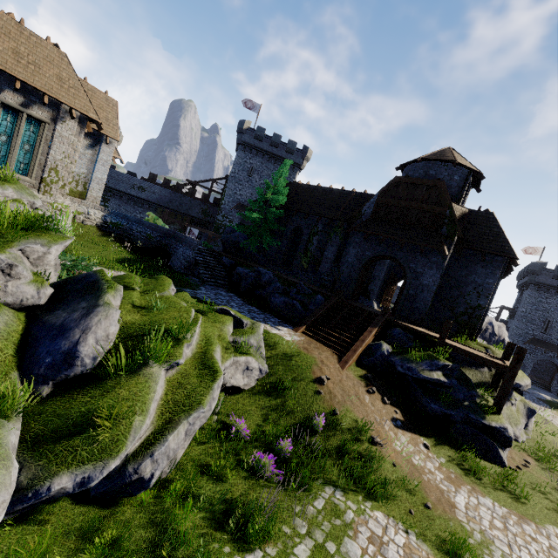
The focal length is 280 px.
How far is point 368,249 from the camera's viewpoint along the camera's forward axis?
19.4 meters

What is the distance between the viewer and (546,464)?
13578 mm

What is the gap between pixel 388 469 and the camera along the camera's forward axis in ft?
29.0

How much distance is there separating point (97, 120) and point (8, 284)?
55.7ft

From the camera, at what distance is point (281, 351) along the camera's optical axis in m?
11.7

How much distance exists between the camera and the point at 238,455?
7.45 metres

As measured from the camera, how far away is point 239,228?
2380 centimetres

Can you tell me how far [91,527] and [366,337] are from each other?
39.4 ft

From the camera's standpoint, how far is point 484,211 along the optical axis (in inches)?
781

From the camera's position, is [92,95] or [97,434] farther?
[92,95]

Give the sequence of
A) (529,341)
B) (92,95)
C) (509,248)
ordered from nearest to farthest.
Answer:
1. (509,248)
2. (92,95)
3. (529,341)

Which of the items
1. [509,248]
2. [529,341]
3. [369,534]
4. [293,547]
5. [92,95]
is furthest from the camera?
[529,341]

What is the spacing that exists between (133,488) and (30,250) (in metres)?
5.90

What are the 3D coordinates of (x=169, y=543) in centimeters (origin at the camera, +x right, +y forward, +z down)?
(-192, 491, 465)

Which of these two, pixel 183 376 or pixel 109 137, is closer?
pixel 183 376

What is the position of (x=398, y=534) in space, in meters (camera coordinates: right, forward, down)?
(2.87, 6.72, 6.14)

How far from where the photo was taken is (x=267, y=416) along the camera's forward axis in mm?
9172

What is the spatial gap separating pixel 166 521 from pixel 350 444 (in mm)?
5971

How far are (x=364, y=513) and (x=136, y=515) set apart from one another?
5.28m

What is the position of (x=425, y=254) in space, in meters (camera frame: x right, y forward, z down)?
(9.19, 17.45, -1.55)

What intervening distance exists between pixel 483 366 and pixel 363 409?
9.97 m

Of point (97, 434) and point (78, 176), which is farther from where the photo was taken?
point (78, 176)

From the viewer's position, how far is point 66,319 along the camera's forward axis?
20.3 ft
